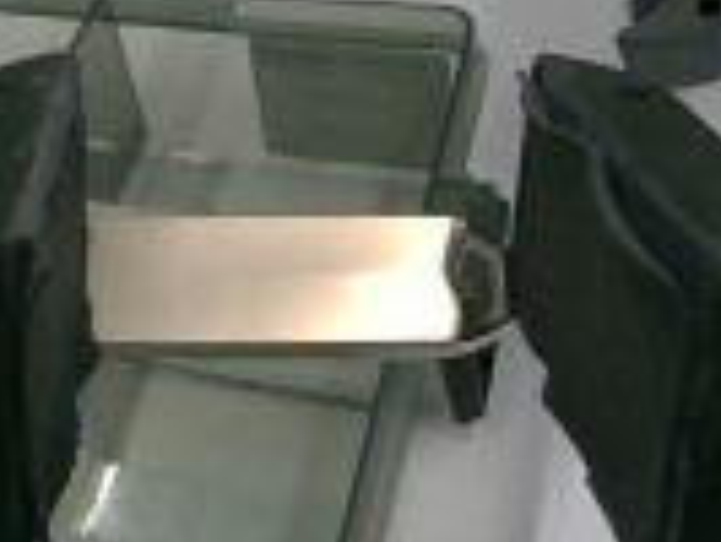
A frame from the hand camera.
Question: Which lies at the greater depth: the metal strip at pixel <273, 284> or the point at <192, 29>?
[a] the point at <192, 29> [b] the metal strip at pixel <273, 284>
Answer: a

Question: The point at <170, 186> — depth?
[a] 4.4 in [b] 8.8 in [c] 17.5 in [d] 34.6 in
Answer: b

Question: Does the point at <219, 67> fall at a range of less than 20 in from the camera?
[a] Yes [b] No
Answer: a

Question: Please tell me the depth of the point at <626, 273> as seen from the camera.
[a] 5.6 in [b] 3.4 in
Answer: b

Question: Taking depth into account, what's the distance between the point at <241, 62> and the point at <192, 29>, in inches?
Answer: 0.4 in.

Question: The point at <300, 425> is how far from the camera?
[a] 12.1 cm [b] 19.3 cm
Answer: b

